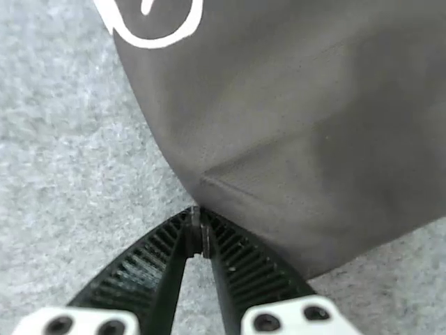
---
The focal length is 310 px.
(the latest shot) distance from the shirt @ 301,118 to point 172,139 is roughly 5.4 cm
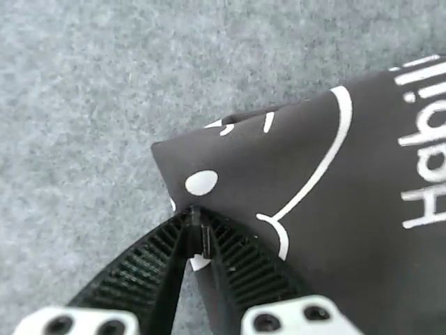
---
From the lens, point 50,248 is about 12.7 cm away.
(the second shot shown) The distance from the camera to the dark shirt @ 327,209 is 13.1 cm.
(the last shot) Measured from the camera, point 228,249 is 10.4 cm away.
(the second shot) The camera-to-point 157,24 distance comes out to 12.9 cm.
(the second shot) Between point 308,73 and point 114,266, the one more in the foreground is point 114,266.
